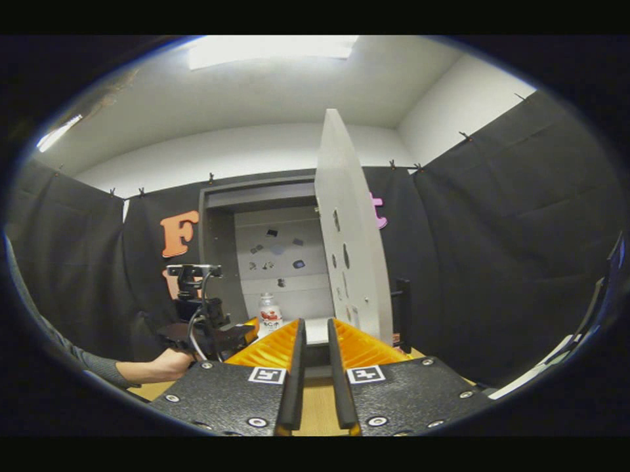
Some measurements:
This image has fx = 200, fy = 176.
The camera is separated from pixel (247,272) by 34 in.
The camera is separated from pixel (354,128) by 61 in.
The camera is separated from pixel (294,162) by 56 in.
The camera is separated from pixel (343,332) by 5 in.
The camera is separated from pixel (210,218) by 23 in.
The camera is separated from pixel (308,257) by 36 in.
